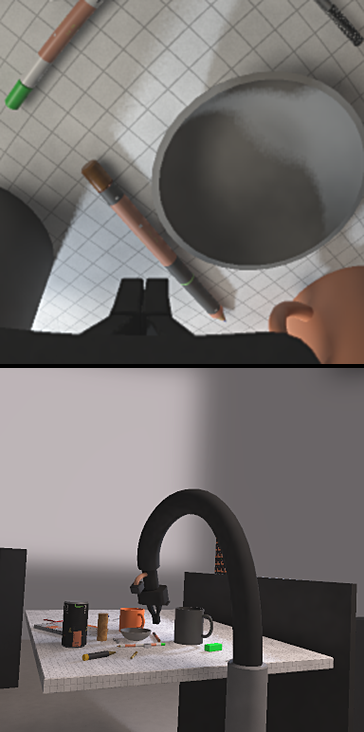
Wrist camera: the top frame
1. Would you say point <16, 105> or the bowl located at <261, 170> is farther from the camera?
The farther one is the bowl located at <261, 170>.
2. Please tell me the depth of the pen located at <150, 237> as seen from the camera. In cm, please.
It's 18 cm away.
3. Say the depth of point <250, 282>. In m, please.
0.21 m.
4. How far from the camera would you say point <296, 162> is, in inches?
Close to 7 in.
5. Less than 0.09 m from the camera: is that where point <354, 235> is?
no
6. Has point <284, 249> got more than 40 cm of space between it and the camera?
no
